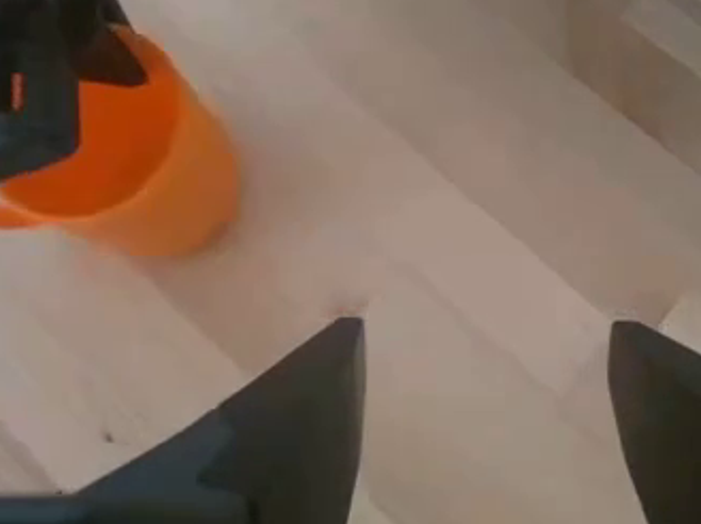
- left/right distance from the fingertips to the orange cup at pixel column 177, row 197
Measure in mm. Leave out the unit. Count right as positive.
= -118
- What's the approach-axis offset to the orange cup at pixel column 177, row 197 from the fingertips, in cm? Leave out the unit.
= 17.9
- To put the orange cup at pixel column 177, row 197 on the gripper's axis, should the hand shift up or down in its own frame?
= down
